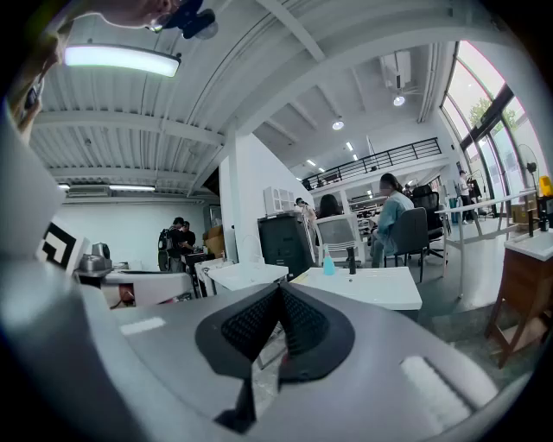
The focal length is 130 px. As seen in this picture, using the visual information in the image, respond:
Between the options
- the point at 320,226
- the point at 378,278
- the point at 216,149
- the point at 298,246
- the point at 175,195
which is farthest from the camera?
the point at 175,195

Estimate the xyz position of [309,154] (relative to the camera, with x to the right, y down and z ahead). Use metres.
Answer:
(1.675, -3.578, 6.504)

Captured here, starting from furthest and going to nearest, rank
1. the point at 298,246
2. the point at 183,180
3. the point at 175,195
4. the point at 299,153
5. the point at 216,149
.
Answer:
the point at 299,153 → the point at 175,195 → the point at 183,180 → the point at 216,149 → the point at 298,246

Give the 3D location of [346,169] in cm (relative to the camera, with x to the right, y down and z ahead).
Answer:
(327.6, -244.1, 563.3)

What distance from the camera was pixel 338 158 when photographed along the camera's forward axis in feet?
21.111

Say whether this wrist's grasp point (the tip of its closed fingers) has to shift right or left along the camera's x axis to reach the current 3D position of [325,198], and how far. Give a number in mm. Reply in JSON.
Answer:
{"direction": "right", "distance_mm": 487}

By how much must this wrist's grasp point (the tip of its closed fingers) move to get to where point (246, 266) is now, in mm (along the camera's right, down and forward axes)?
(-341, 449, 1250)

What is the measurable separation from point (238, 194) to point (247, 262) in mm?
818

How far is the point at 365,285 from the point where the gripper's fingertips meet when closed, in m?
0.709

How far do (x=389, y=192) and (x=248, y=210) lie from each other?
165.7cm

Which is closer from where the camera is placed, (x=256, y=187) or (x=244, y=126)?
(x=244, y=126)

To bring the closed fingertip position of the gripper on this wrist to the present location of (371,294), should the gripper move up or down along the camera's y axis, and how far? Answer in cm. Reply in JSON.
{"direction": "down", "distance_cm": 28.4}

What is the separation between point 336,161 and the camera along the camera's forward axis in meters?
6.573

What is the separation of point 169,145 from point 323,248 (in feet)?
9.972

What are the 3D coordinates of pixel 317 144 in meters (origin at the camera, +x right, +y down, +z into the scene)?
(2.018, -3.943, 6.089)

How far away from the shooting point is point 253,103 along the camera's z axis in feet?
4.481

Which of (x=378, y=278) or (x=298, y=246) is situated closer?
(x=378, y=278)

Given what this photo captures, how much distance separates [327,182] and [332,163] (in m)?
1.373

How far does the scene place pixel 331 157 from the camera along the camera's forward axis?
6.531 meters

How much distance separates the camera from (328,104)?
4237 mm

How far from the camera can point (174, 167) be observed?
2.493 metres

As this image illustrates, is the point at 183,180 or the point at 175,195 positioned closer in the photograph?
the point at 183,180

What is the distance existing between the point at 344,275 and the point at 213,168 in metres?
2.953

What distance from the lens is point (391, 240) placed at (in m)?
1.025

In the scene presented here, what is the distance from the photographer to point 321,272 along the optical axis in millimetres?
887

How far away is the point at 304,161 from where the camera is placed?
7.157 m

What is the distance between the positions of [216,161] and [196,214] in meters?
2.810
